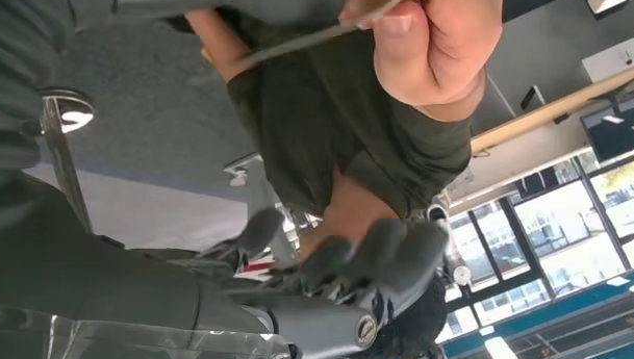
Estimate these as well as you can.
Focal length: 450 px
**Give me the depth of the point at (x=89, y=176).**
278.8 cm

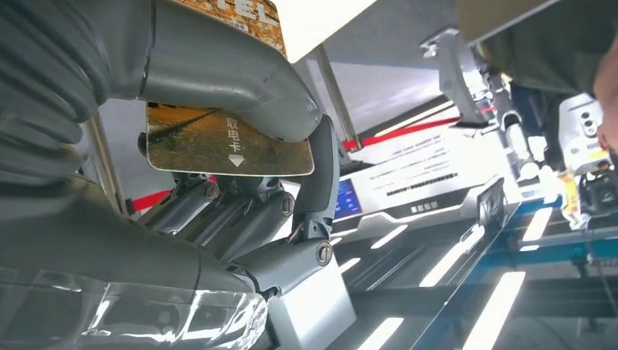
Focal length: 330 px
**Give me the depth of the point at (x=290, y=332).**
326.5 cm

